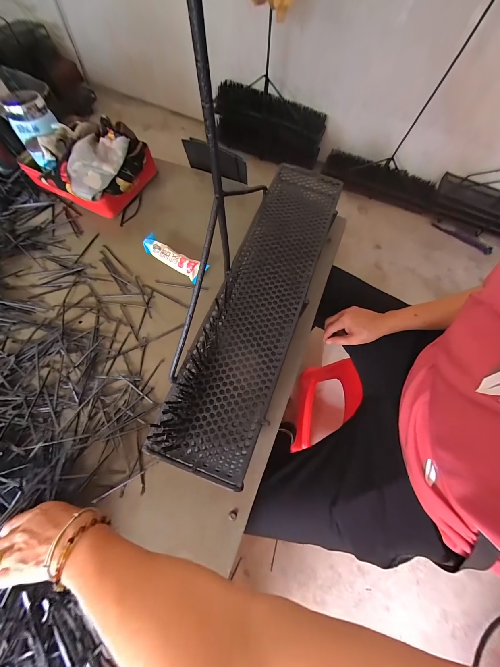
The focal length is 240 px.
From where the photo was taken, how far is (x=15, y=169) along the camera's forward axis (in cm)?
59.5

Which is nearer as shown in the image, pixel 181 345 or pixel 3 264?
pixel 181 345

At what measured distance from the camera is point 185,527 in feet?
1.23

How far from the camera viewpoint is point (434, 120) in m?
1.10

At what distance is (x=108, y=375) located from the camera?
16.81 inches

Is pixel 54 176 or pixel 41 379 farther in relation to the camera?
pixel 54 176

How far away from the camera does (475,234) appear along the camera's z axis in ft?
4.56

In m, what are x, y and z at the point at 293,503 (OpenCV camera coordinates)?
(0.071, 0.282, 0.401)

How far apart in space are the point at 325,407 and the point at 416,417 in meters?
0.62

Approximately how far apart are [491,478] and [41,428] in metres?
0.57

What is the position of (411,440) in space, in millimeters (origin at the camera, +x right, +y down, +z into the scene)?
(238, 157, 355)

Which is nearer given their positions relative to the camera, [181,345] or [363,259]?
[181,345]

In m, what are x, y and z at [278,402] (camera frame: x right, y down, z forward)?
(0.050, 0.123, 0.428)

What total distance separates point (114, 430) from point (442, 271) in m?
1.61

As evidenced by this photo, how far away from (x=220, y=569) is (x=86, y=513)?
0.677 feet

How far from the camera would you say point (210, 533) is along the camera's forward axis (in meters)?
0.37

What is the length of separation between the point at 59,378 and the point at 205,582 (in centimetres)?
39.4

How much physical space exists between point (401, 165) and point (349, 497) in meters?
1.65

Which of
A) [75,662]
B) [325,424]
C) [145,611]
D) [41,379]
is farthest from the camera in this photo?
[325,424]

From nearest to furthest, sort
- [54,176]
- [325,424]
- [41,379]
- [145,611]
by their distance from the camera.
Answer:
[145,611]
[41,379]
[54,176]
[325,424]

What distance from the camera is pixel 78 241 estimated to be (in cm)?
52.9

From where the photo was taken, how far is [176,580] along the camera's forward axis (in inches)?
8.03

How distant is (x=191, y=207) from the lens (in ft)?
1.91
